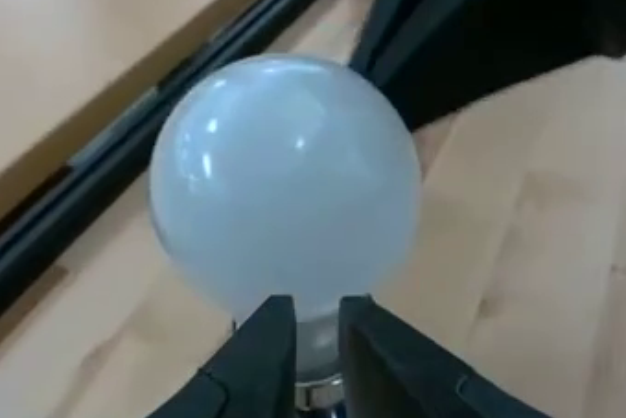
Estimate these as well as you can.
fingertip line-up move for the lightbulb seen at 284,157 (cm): left: 0.6; up: 2.6
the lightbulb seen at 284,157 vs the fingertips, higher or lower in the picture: higher
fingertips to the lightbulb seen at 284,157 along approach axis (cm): 1.7
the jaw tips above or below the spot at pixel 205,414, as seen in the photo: above
